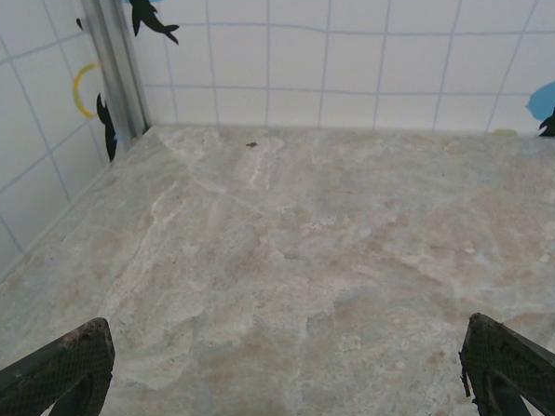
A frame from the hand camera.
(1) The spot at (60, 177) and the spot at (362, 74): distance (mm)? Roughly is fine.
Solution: Around 382 millimeters.
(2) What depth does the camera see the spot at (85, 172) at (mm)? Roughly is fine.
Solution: Maybe 456 millimeters.
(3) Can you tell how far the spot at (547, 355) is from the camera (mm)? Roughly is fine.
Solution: Looks like 69 millimeters.
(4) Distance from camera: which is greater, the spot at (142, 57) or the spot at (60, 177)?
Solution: The spot at (142, 57), I'd say.
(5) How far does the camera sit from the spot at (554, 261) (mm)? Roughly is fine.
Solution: Maybe 272 millimeters.
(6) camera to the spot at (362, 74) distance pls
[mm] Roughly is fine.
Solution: Maybe 465 millimeters.
